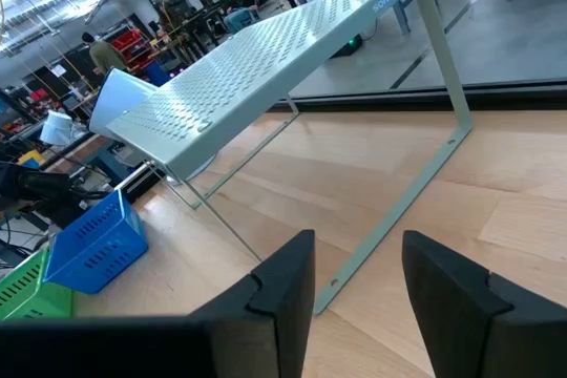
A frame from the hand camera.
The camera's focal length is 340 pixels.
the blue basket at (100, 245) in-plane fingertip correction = 11.8 in to the left and 6.3 in down.
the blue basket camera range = 16.7 in.
